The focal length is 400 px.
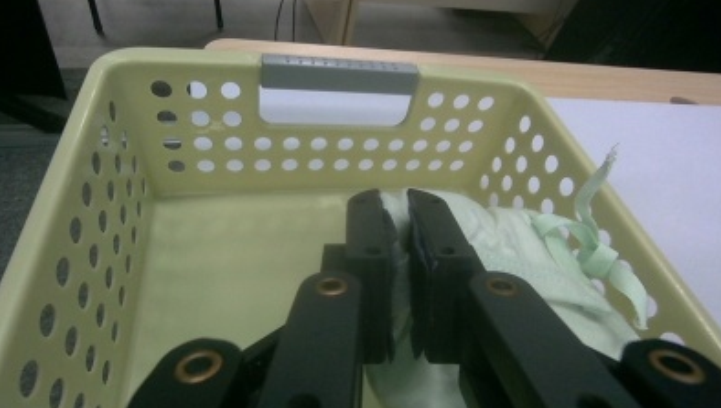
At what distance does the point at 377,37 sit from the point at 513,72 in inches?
55.55

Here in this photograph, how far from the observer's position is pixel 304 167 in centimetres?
22.8

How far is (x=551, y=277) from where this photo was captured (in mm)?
106

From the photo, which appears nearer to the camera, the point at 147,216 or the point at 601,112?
the point at 147,216

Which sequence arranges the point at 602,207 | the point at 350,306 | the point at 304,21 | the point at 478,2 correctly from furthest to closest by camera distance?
the point at 304,21 → the point at 478,2 → the point at 602,207 → the point at 350,306

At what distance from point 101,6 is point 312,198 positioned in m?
1.706

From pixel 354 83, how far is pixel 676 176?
1.014 ft

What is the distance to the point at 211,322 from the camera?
18.1 centimetres

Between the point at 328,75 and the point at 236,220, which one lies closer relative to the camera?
the point at 328,75

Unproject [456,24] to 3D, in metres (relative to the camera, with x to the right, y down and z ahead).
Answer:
(0.478, -0.893, 1.966)

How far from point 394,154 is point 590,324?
15.3cm

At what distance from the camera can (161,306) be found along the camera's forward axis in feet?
0.592

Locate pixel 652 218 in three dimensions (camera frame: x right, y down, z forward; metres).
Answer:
(0.218, 0.011, 0.297)

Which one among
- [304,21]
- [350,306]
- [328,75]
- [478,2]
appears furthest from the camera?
[304,21]

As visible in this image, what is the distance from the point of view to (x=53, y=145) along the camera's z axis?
1019 millimetres

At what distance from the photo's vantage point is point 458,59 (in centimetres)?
43.4

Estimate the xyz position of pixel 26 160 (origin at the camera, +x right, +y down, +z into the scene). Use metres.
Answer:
(-0.837, -0.110, 0.976)

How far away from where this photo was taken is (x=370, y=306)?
3.10 inches

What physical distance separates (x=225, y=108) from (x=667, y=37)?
1.585 metres

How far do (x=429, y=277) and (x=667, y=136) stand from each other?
0.419 meters

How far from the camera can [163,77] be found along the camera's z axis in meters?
0.172

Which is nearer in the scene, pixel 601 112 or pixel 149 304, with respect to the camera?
pixel 149 304

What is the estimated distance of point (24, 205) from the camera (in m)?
0.903
